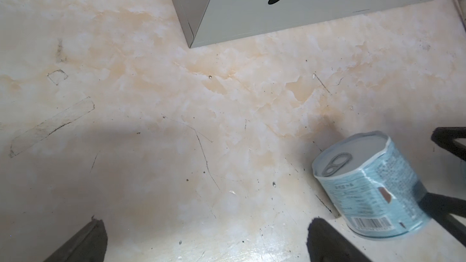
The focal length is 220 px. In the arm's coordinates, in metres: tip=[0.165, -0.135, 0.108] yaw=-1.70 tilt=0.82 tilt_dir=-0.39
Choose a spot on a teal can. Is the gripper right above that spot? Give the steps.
Teal can: at (369, 180)
Where the gripper would land: (171, 211)
Gap right in the picture ~ 0.154 m
Gap up in the picture ~ 0.022 m
Picture right, in the arm's axes = (cos(yaw), sin(yaw)) = (cos(-1.70), sin(-1.70)) = (-0.129, -0.992)
Picture up, in the arm's axes = (-sin(yaw), cos(yaw)) = (0.992, -0.129)
Move = gap right * picture right + gap up * picture up = 0.154 * (-0.129, -0.992) + 0.022 * (0.992, -0.129) = (0.002, -0.156) m
Goal = tip + move = (0.165, -0.135) + (0.002, -0.156) = (0.167, -0.291) m
Length of the move = sqrt(0.002**2 + (-0.156)**2) = 0.156 m
Lined up (within 0.02 m)? 0.156 >= 0.02, so no
